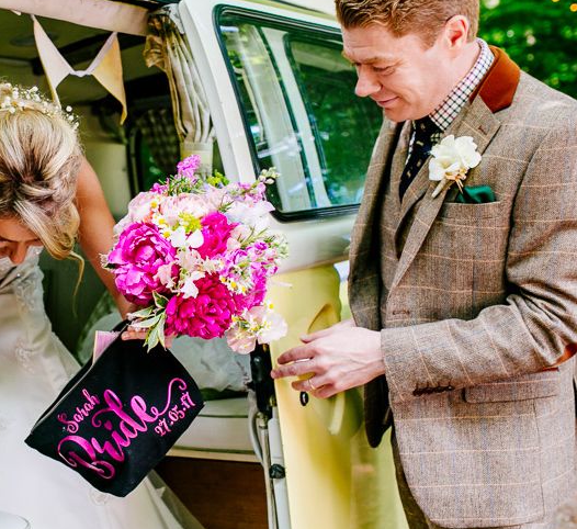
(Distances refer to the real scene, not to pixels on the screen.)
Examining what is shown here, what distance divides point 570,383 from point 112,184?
254 cm

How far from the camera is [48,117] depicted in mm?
2184

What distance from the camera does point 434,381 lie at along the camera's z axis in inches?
74.9

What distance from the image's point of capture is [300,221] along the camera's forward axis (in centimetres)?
250

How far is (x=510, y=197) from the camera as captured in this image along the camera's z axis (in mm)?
1836

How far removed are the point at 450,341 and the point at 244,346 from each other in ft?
1.62

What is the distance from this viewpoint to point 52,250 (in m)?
2.18

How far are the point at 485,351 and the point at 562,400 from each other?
34 cm

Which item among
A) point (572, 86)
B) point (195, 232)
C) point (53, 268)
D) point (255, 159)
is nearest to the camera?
point (195, 232)

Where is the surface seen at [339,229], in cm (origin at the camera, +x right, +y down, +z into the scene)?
(17, -12, 267)

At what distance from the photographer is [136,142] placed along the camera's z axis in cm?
400

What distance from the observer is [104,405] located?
186 centimetres

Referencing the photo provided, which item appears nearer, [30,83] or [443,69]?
[443,69]

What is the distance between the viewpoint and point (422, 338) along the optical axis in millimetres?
1900

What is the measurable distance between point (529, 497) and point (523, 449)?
0.38ft

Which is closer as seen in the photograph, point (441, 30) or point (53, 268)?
point (441, 30)

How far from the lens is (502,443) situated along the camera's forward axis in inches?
76.7

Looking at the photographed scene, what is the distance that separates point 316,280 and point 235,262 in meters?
0.70

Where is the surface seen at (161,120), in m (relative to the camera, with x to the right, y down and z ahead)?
(-0.64, -0.72, 3.88)

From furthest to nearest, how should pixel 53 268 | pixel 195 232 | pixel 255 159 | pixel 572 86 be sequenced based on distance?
pixel 572 86 > pixel 53 268 > pixel 255 159 > pixel 195 232

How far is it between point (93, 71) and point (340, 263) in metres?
1.01

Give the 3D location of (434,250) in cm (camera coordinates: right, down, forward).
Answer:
(36, -3, 195)
